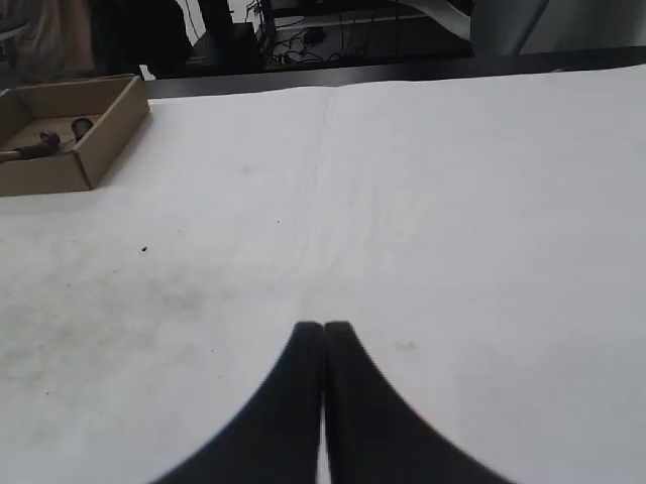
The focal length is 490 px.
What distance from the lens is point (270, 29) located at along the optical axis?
2.425m

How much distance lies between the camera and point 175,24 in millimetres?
1686

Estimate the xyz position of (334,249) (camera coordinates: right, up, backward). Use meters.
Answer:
(0.007, -0.020, -0.332)

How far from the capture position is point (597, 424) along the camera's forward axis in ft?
0.742

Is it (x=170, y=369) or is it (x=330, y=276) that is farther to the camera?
(x=330, y=276)

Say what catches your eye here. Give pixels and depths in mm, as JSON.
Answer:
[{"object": "box", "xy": [103, 131], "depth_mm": 461}]

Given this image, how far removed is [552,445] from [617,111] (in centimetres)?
31.7

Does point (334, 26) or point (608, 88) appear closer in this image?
point (608, 88)

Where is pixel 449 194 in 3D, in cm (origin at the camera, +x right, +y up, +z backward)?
(9.2, 1.9, -36.5)

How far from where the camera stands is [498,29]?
87.9 centimetres

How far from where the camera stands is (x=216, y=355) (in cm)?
27.8

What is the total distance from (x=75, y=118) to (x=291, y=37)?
2136mm

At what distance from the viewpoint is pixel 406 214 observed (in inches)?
13.85

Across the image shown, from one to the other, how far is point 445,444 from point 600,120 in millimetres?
423

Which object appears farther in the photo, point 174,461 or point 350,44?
point 350,44

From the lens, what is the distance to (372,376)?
9.0 centimetres

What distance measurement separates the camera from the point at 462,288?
295 millimetres

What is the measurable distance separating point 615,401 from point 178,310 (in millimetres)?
238
